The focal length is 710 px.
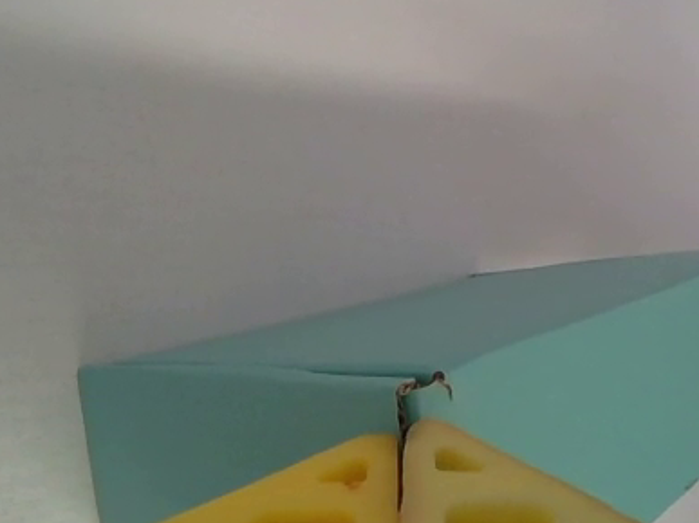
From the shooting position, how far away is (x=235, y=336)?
183 mm

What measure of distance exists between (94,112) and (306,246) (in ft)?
0.230

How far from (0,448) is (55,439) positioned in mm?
11

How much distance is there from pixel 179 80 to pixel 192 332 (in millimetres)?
65

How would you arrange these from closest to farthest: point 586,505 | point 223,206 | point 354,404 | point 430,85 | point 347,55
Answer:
point 586,505, point 354,404, point 223,206, point 347,55, point 430,85

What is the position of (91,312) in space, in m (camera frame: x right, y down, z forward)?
(-0.059, 0.011, 0.167)

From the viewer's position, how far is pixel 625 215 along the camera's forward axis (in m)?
0.349

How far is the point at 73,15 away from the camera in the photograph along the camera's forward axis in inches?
6.52

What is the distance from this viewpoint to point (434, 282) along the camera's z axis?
0.813 ft

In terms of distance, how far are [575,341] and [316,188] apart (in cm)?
10.7

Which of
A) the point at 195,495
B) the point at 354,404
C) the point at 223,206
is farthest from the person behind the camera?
the point at 223,206

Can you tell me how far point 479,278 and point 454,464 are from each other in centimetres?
17.3

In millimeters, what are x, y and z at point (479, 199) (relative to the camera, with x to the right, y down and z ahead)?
(50, -24, 268)

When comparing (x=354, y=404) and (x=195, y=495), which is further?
(x=195, y=495)

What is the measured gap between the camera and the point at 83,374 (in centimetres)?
16.2

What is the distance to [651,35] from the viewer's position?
1.258ft

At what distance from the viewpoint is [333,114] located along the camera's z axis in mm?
220

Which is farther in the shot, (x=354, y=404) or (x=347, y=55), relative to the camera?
(x=347, y=55)

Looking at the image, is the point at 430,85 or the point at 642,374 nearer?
the point at 642,374

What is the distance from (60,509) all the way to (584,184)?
252 millimetres

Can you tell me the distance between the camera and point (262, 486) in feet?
0.259

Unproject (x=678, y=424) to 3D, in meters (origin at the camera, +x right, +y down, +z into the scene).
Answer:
(0.074, 0.037, 0.158)

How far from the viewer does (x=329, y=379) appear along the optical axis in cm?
10.7
